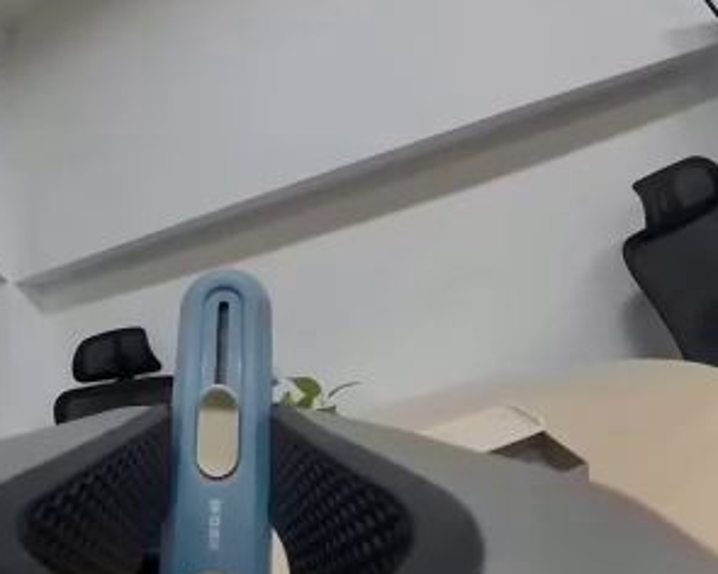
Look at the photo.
Question: Is the box seen at x=524, y=439 less than 80 centimetres away from where the picture was taken? (yes/no)
Answer: yes

Question: From where this photo was taken, how far away is the blue cutter seen at x=215, y=453?
Answer: Approximately 9.9 centimetres.

Question: I wonder if pixel x=96, y=429 is further away from the camera than pixel x=310, y=285. (yes/no)
Answer: no

Question: Depth of pixel x=13, y=173 from the viewer?
Answer: Close to 112.7 centimetres.

Question: Based on this photo, what's the distance between the box seen at x=524, y=439 and the blue cutter seen at x=215, y=453?
Answer: ~61.6 centimetres

Question: How far away from the viewer does pixel x=261, y=261 sit?
Answer: It's 125.5 centimetres away.

Question: how far pixel x=13, y=173 from pixel x=310, y=285
Answer: Just about 150.1 centimetres.

Question: For this image, is pixel x=6, y=161 less than 210 centimetres away from the camera? (yes/no)
Answer: yes

